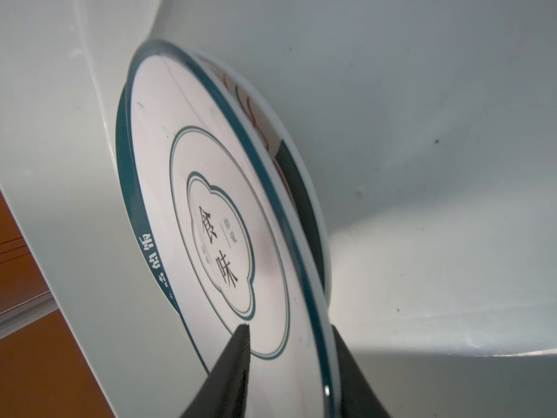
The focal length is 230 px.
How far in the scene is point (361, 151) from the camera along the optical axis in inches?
3.81

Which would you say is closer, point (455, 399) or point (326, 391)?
point (326, 391)

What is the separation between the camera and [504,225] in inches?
3.03

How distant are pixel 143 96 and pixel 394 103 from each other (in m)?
0.133

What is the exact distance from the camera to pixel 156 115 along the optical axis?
136mm

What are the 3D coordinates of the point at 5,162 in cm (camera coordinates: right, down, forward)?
(-19.5, -3.1, 17.2)

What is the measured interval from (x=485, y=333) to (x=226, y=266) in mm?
134

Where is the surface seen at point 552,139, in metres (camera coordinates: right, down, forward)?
(0.077, -0.018, 0.064)

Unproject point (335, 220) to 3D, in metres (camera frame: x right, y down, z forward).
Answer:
(0.028, 0.005, 0.117)

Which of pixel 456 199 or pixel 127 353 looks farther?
pixel 127 353

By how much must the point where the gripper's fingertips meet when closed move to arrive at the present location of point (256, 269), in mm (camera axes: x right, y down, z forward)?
(-14, -16, 40)

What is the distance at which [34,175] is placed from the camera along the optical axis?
185mm

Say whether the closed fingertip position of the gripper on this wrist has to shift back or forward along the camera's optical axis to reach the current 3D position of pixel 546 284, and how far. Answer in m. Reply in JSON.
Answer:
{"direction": "back", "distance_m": 0.020}

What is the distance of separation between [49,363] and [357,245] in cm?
81.2

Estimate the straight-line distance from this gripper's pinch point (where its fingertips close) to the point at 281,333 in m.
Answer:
0.039

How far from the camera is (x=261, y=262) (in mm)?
131

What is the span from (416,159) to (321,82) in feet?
0.154

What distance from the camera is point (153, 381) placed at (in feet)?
0.698

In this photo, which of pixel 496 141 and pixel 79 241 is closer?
pixel 496 141

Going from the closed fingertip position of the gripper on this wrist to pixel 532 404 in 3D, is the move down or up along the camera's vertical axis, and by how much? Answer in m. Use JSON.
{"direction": "down", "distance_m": 0.024}

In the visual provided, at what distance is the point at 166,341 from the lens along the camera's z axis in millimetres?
228

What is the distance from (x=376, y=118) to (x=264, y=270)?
9.0 centimetres

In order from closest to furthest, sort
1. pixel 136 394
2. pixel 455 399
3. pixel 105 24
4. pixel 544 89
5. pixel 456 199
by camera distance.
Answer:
1. pixel 544 89
2. pixel 456 199
3. pixel 455 399
4. pixel 105 24
5. pixel 136 394

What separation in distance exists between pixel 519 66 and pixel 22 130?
0.857ft

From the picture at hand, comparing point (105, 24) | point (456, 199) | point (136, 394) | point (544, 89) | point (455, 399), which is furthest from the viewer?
point (136, 394)

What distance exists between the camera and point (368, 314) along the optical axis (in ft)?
0.406

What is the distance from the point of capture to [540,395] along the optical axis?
89mm
